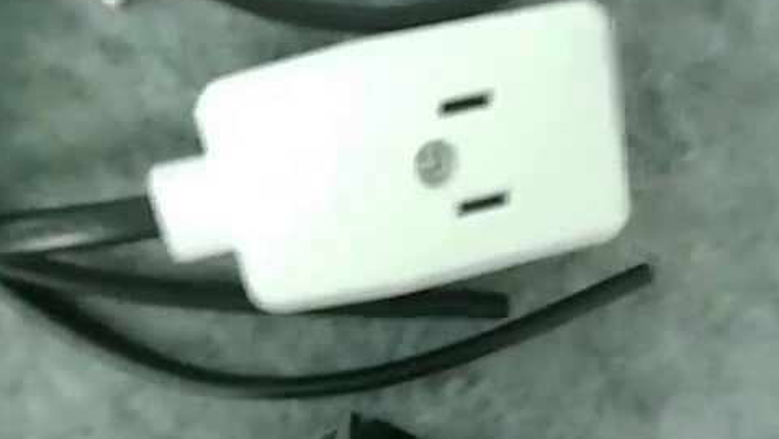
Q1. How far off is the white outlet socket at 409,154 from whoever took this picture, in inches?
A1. around 3.4 inches

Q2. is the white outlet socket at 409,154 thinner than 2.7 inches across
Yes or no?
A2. yes

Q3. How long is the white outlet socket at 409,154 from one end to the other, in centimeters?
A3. around 5.7 centimeters

